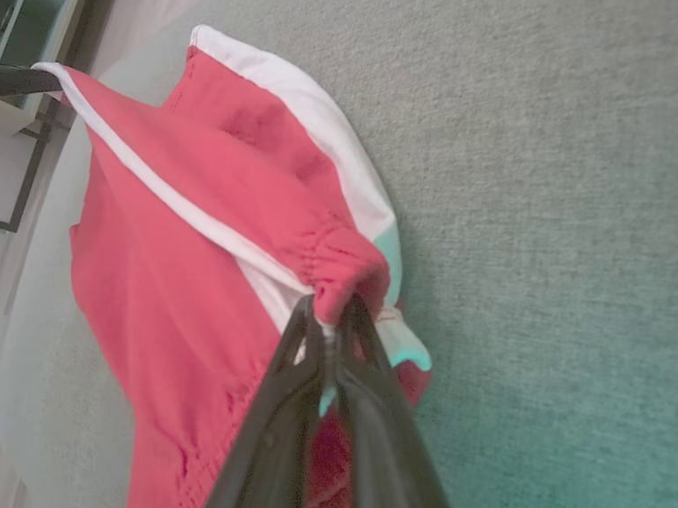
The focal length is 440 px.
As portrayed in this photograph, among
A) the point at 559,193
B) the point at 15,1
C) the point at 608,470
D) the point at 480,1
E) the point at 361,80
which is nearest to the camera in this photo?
the point at 608,470

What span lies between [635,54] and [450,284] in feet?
0.272

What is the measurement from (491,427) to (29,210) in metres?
2.320

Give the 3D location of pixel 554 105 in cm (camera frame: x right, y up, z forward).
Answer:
(6.5, 4.5, 13.6)

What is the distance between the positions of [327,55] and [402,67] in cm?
5.2

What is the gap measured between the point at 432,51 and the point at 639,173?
9.2 centimetres

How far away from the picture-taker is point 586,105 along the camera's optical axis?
0.425 ft

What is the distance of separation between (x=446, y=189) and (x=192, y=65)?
0.737ft

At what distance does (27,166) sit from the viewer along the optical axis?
1997 mm

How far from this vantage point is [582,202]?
4.83 inches

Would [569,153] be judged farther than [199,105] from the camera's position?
No

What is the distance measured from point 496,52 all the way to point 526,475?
5.31 inches

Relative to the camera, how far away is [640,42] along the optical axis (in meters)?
0.126

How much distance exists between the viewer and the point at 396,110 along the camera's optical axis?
0.576ft

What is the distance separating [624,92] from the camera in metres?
0.124

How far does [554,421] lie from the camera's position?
113 millimetres

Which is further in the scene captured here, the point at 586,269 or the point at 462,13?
the point at 462,13

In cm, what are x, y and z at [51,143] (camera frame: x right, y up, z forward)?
(-133.1, 51.4, 198.8)

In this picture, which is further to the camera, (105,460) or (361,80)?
(105,460)

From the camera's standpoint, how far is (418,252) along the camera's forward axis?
15.0 cm

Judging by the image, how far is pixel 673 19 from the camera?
0.122 meters

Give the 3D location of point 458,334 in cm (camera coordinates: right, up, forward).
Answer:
(3.7, -2.5, 13.5)

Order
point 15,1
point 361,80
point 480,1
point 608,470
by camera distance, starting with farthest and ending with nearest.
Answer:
point 15,1, point 361,80, point 480,1, point 608,470
